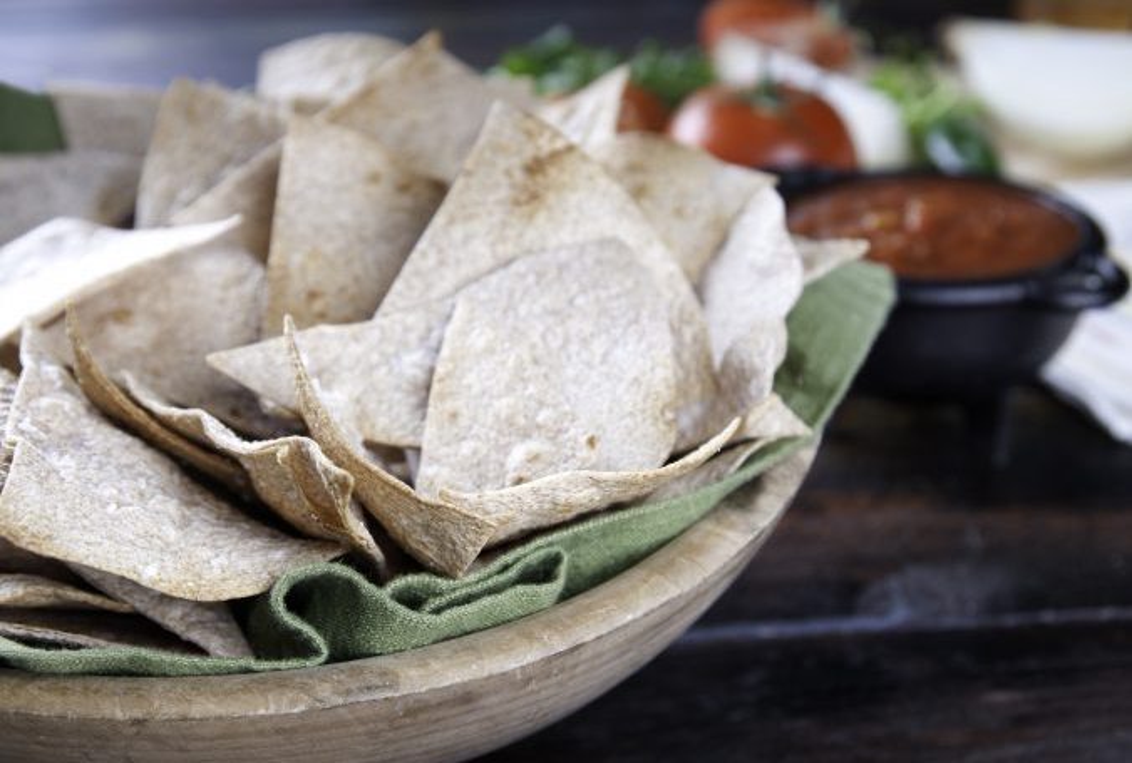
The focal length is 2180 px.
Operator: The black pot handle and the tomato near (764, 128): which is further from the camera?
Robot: The tomato
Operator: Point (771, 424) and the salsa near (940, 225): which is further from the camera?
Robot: The salsa near (940, 225)
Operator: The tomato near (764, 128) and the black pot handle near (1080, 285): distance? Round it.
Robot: Roughly 27 cm
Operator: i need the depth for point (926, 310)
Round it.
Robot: Roughly 66 cm
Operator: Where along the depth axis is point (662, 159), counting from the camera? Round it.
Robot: Roughly 61 cm
